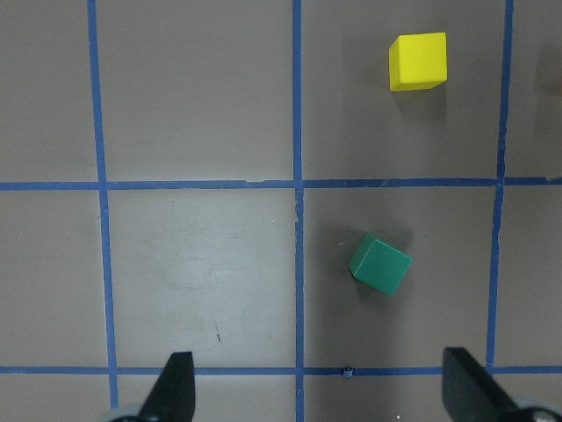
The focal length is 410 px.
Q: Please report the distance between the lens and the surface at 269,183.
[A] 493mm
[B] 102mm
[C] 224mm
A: A
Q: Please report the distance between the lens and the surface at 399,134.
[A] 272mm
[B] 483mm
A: B
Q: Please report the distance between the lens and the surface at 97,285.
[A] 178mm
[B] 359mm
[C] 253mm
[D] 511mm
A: D
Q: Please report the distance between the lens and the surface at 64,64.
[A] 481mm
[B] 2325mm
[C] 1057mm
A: A
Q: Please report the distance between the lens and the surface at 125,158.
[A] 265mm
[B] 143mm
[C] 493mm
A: C
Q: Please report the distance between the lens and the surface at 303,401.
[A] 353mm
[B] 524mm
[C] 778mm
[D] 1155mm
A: B
